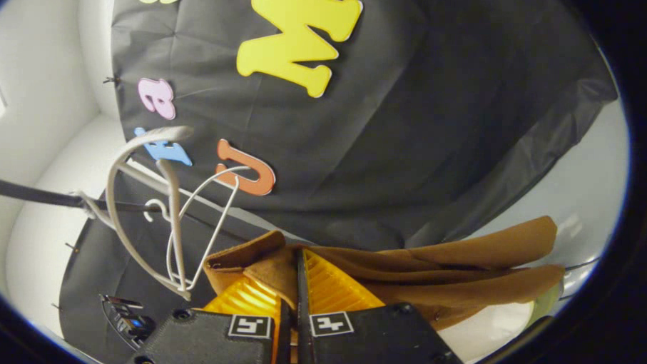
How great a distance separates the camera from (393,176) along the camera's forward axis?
0.832m

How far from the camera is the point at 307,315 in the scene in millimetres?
77

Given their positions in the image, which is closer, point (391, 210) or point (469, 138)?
point (469, 138)

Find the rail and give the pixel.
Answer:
[14,186]

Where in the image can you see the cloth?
(456, 275)

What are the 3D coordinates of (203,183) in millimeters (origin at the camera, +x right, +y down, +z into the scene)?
(-557, 20, 973)

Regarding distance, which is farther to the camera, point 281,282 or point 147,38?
point 147,38

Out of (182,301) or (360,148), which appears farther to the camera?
(182,301)

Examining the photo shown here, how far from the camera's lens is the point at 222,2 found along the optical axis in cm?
39.7

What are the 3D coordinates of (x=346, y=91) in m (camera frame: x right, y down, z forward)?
(0.070, -0.280, 0.585)

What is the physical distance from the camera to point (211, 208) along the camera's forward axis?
1.025 meters

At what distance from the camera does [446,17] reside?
14.41 inches

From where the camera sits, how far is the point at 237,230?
1.004 meters

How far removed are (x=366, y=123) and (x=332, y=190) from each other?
13.91 inches

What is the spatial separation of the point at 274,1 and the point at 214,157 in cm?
70.2

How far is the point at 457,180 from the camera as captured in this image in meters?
0.833

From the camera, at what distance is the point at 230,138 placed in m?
0.768

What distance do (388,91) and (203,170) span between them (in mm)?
835

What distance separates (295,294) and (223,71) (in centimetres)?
70.8
